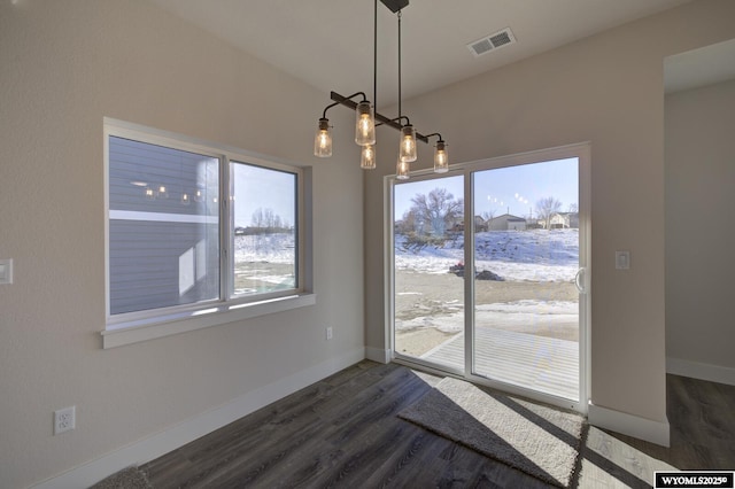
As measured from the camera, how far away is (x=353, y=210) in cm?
357

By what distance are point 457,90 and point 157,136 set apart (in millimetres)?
2560

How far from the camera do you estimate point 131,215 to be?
211 cm

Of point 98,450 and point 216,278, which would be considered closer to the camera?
point 98,450

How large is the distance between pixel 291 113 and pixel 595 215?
2631 mm

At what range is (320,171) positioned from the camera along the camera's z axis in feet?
10.4

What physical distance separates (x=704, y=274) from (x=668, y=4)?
8.04 ft

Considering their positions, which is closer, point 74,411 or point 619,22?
point 74,411

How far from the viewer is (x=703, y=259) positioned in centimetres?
306

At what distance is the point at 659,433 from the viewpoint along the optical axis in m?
2.13

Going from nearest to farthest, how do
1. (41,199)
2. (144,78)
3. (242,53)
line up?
(41,199) < (144,78) < (242,53)

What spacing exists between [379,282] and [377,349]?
0.76 meters

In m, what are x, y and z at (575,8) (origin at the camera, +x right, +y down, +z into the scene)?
(1.38, -1.56, 2.11)

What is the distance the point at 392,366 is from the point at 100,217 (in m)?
2.86

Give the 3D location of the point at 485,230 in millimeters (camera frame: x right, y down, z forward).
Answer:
(1103, -135, 2988)

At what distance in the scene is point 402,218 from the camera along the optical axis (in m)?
3.57

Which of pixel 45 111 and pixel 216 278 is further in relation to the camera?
pixel 216 278

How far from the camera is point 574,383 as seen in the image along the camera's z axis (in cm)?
257

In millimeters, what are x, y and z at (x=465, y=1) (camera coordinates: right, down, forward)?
(622, -1538, 2020)

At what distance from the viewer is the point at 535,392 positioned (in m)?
2.71

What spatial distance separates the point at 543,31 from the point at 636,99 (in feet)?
2.65

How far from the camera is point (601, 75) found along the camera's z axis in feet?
7.70

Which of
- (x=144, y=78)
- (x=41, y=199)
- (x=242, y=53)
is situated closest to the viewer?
(x=41, y=199)
